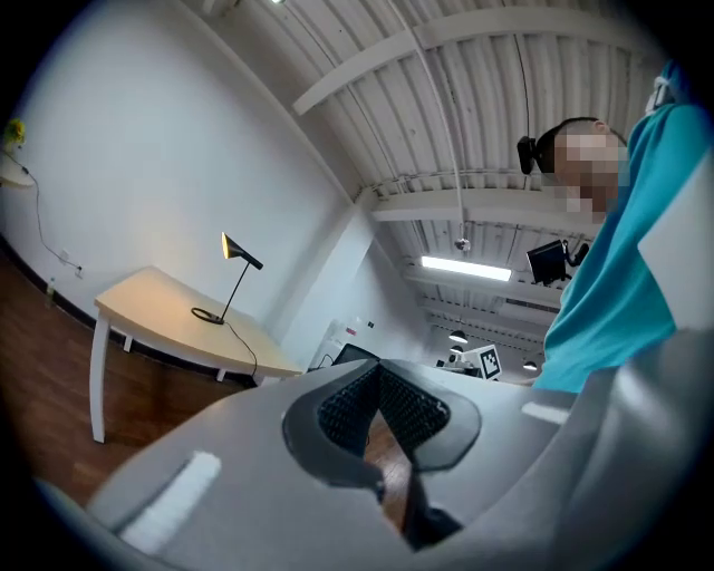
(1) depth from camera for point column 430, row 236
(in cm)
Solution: It's roughly 277.9 centimeters from the lens.
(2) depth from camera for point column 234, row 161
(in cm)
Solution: It's roughly 134.1 centimeters from the lens.
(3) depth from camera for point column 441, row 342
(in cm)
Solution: It's roughly 431.5 centimeters from the lens.
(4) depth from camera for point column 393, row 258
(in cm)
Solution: It's roughly 345.7 centimeters from the lens.
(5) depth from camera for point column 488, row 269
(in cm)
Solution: It's roughly 227.3 centimeters from the lens.
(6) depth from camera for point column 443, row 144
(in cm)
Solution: It's roughly 150.1 centimeters from the lens.
